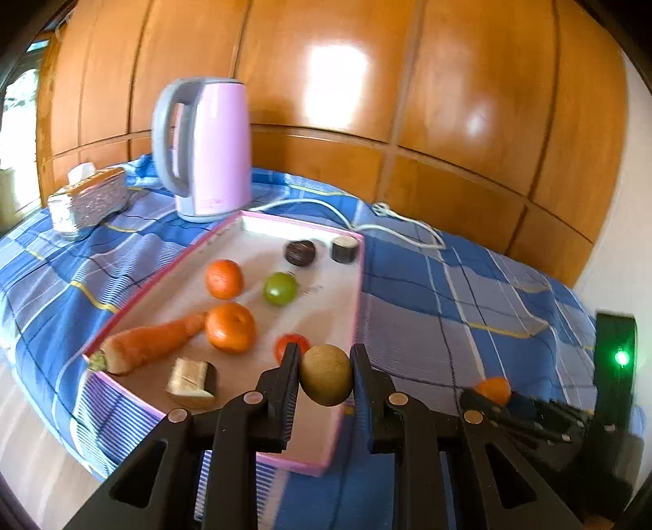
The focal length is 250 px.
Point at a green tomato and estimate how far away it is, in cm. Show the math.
Location: (281, 288)
Endpoints: (264, 285), (297, 292)
Apparent size = sqrt((297 - 264)^2 + (292 - 285)^2) = 34 px
Real size: about 3.1 cm
Distance from the camera = focal length * real size / apparent size = 250 * 3.1 / 34 = 22.8 cm
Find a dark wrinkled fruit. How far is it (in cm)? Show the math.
Location: (300, 252)
Endpoints: (285, 253), (315, 253)
Apparent size = 315 - 285 = 30 px
Real size: about 3.7 cm
Distance from the camera = focal length * real size / apparent size = 250 * 3.7 / 30 = 30.8 cm
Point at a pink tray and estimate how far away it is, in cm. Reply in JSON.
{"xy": [322, 313], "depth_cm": 24.5}
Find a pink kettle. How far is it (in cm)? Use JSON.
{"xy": [207, 172], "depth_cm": 32.8}
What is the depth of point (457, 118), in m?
0.399
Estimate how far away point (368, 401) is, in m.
0.078
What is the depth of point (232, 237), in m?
0.337
